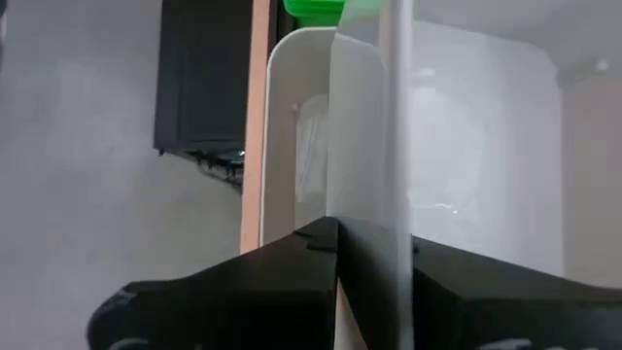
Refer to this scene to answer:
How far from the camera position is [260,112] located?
10.03 inches

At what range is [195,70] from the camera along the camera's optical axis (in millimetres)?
820

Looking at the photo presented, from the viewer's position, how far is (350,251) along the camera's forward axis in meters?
0.088

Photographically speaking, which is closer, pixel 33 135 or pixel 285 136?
pixel 285 136

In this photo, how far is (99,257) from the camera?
1.166 m

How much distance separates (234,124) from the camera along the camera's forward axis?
2.557 feet

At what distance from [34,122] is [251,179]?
153.6 centimetres

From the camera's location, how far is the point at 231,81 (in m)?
0.800

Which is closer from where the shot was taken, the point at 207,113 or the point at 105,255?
the point at 207,113

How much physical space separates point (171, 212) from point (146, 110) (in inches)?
16.95

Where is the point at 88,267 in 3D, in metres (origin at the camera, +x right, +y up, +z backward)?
(-0.840, -0.334, -1.163)

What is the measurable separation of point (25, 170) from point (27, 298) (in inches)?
19.59

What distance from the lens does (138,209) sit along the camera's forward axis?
118.4cm

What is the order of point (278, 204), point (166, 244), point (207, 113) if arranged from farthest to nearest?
point (166, 244) → point (207, 113) → point (278, 204)

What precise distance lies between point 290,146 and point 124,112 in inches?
50.58

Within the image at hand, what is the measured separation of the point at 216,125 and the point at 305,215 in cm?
62.6

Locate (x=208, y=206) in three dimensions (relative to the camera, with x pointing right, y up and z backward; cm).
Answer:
(-39.0, -10.4, -116.4)

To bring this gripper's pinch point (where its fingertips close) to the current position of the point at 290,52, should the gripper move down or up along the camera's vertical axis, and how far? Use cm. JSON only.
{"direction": "up", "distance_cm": 10.8}

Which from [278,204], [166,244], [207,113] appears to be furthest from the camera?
[166,244]

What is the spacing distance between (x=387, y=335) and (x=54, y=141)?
161.5 centimetres

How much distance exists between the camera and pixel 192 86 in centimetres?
81.3

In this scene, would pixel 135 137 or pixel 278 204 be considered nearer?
pixel 278 204

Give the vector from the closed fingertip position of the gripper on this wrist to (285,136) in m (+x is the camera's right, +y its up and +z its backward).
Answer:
(-0.032, 0.050, -0.127)

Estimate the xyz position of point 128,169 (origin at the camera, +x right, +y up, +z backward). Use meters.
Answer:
(-0.718, 0.034, -1.214)

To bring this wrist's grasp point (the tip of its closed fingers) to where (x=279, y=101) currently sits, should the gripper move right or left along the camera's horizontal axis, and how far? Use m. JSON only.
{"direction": "left", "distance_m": 0.036}

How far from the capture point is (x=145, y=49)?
1.296 meters

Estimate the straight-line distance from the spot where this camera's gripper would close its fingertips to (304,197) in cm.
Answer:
12.2
